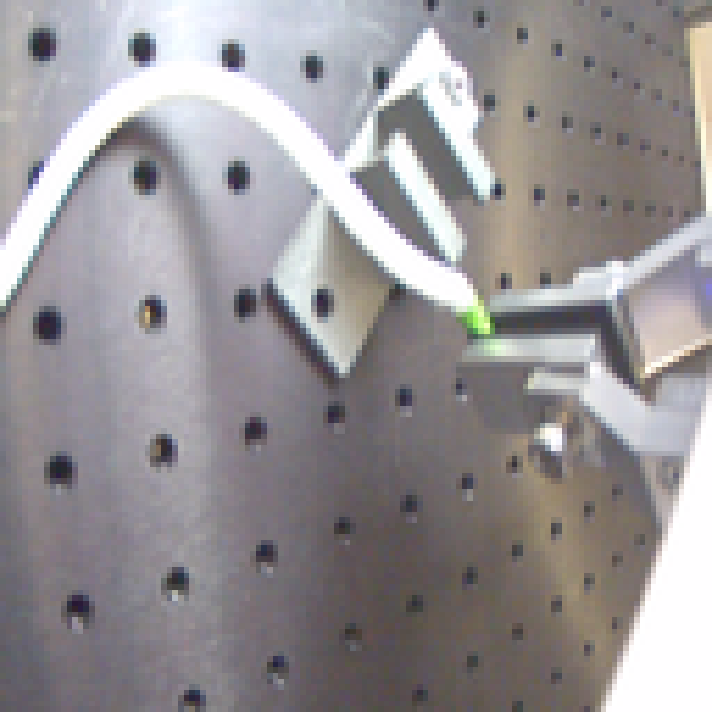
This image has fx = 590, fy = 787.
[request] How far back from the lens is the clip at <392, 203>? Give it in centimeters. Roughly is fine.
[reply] Roughly 14 cm from the viewpoint.
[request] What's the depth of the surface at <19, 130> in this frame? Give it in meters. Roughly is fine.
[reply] 0.11 m, roughly.
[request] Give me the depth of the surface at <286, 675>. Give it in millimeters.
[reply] That's 150 mm.
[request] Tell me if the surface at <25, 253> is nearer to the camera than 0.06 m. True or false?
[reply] false
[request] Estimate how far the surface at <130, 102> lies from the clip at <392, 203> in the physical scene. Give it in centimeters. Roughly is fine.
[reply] Estimated: 6 cm.
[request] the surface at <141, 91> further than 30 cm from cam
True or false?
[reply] false
